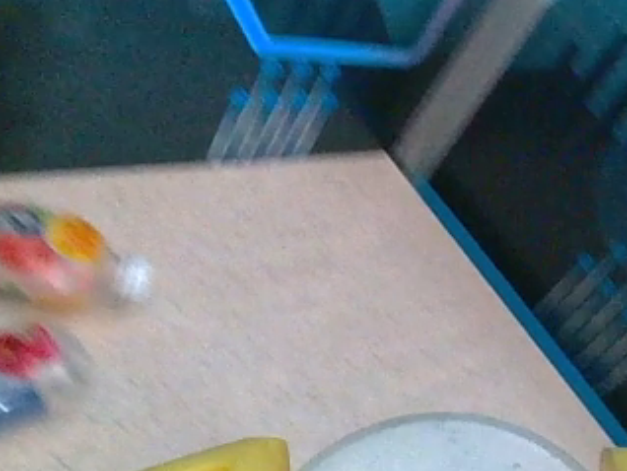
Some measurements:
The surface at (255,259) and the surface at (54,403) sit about 23.5 cm from each other.
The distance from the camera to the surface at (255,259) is 73.6 cm.
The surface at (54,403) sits 55.8 cm from the camera.
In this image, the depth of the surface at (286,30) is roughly 71.5 cm.
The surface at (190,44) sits 67.1 cm from the camera.
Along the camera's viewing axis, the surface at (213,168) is 80.4 cm out.
